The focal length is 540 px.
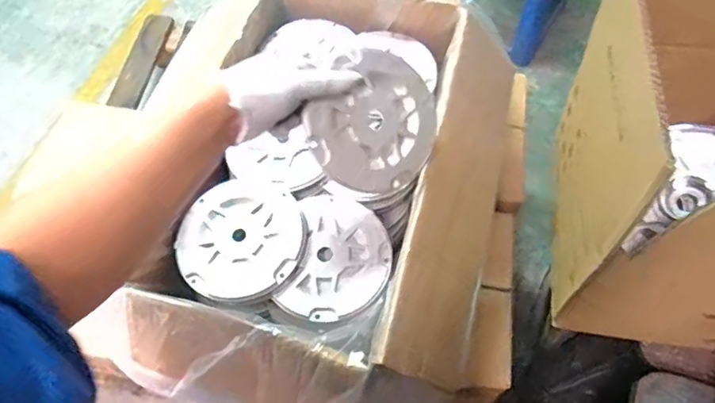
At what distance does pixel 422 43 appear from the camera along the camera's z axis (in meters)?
0.70

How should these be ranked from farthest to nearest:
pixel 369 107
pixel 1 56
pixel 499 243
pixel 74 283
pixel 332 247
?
pixel 1 56, pixel 499 243, pixel 332 247, pixel 369 107, pixel 74 283

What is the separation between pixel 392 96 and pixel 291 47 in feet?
0.75

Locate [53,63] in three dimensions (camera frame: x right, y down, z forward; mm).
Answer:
(-910, -412, 1626)

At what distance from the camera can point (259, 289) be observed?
0.56 meters

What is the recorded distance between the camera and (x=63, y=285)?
37.5cm

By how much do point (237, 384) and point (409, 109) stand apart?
31.8 cm

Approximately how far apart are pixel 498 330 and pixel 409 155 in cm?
29.4

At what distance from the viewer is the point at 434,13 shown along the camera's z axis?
0.67m

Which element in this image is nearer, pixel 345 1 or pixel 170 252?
pixel 170 252

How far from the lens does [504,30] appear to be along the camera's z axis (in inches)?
70.41

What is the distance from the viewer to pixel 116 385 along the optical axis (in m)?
1.17

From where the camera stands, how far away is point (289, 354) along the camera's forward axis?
1.628ft

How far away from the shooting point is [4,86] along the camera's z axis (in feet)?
5.16

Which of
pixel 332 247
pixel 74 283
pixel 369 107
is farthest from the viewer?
pixel 332 247

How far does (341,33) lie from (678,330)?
1.685 ft

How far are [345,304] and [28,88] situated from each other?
58.49 inches

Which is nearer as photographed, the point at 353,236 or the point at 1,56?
the point at 353,236

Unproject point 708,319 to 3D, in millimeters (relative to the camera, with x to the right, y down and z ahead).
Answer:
(317, 106, 491)

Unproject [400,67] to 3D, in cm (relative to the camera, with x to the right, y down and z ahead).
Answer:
(4.3, -13.3, 53.9)

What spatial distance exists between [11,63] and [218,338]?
1.52 meters

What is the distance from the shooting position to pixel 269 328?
1.640 ft

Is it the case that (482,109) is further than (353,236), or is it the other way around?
(482,109)
